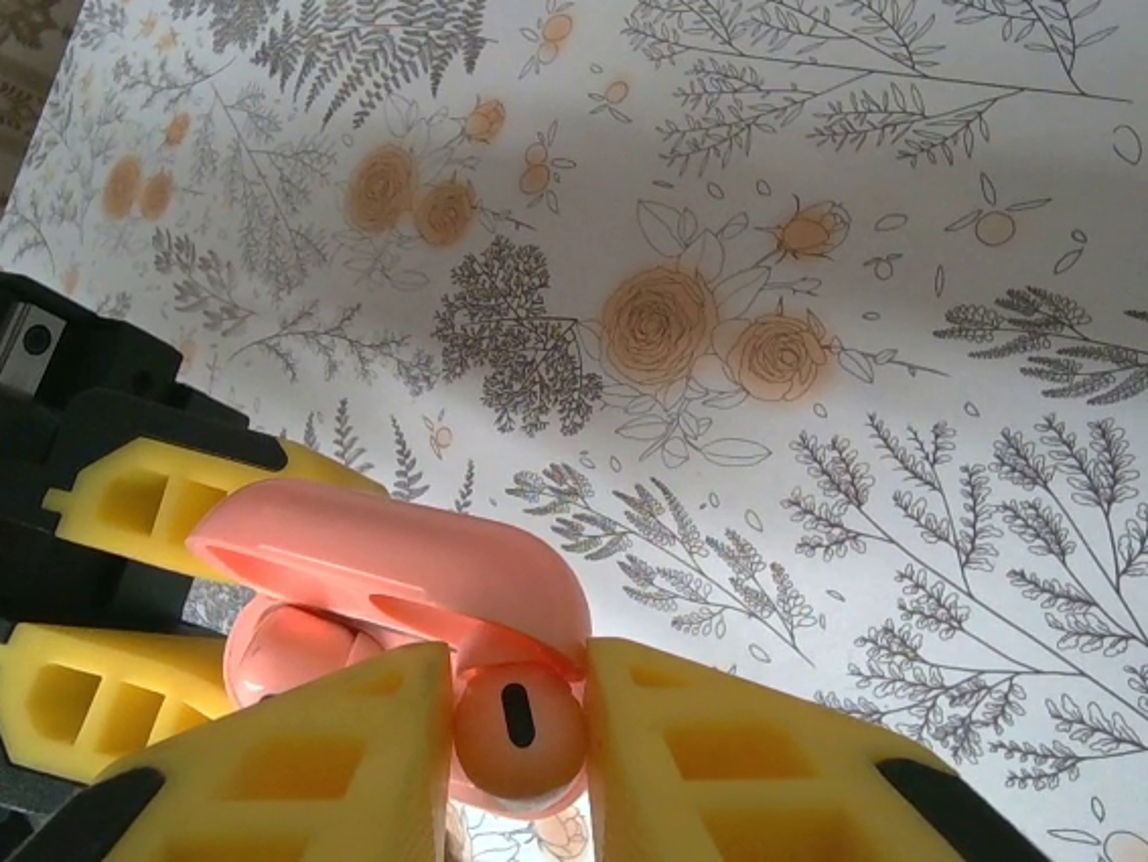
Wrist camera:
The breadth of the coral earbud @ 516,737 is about 1.5 centimeters.
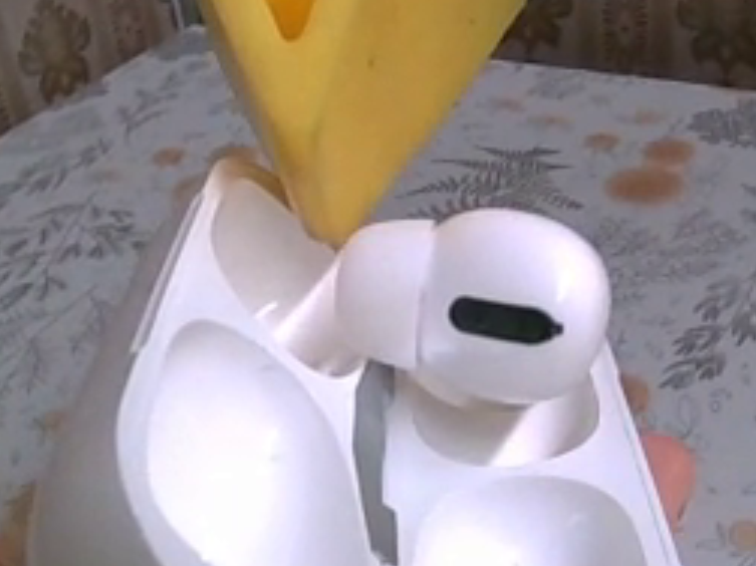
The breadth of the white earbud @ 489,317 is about 1.5 centimeters.
